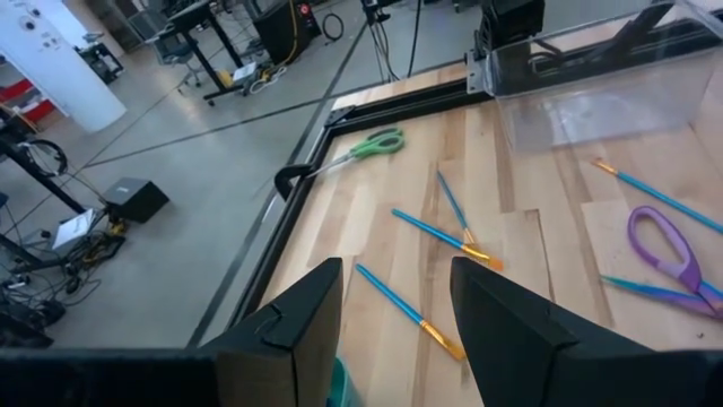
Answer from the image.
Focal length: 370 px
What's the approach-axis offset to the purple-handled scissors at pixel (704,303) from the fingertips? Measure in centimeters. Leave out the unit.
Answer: 15.9
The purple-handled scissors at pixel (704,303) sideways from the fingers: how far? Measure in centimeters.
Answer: 27.0 right
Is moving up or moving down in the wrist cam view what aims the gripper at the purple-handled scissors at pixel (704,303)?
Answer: down
